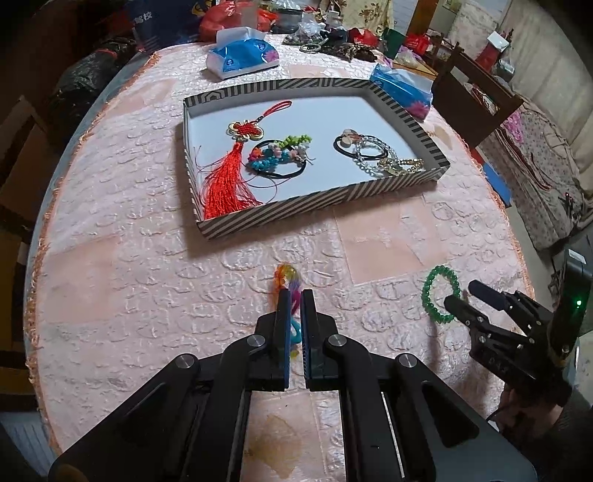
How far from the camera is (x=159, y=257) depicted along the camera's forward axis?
0.20 metres

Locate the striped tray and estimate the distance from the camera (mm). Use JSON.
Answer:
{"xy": [319, 206], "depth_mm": 231}

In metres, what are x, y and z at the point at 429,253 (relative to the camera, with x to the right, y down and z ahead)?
(0.159, 0.012, 0.234)

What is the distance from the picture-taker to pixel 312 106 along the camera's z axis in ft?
1.04

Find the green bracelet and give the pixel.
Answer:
[441,293]

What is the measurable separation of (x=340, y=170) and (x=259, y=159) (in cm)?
9.9

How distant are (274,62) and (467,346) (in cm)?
58.9

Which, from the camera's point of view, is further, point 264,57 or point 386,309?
point 264,57

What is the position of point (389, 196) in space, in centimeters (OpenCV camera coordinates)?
(11.9, -5.7, 26.0)

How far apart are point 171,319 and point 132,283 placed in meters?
0.06

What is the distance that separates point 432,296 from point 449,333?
0.162ft

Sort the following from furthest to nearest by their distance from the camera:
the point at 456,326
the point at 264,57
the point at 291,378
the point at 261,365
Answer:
the point at 264,57 → the point at 456,326 → the point at 291,378 → the point at 261,365

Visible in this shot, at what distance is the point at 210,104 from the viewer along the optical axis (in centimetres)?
28.4

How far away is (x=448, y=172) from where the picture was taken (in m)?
0.30

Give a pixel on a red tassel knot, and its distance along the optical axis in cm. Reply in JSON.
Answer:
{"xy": [230, 174], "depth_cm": 24.0}

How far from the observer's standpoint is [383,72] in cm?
33.6

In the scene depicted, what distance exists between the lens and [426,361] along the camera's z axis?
183 millimetres

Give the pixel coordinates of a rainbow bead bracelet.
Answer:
[287,286]

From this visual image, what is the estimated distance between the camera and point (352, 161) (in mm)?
276

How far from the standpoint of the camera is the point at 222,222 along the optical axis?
192 mm

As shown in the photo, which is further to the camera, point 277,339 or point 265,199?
point 265,199
